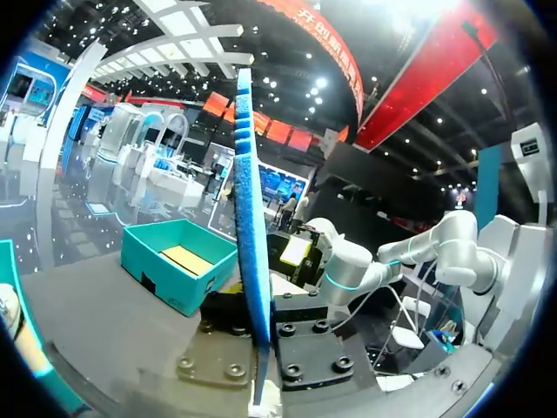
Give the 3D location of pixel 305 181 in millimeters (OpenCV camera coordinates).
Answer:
(1168, -970, 6547)

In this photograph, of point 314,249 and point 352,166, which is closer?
point 314,249

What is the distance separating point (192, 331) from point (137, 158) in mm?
6144

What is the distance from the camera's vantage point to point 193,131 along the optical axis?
647.8 centimetres

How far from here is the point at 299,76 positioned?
4.62 meters

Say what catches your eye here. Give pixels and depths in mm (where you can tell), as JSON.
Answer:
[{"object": "box", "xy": [177, 262]}, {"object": "insole", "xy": [249, 218], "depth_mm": 58}]

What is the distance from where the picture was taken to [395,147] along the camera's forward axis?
5.18m

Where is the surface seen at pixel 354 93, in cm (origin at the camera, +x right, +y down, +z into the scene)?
(222.7, -311.8, 393.6)

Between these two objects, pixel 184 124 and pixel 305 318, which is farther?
pixel 184 124

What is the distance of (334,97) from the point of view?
477.3 cm

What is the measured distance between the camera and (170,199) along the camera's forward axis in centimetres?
435.7

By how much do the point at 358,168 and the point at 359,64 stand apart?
3620 millimetres

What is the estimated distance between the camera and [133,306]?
0.33 metres

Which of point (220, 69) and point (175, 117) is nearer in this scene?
point (175, 117)

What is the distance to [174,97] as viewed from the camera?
21.700 feet

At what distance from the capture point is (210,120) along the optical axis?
6485mm

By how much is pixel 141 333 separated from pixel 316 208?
2335mm

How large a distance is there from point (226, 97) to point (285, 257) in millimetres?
7914
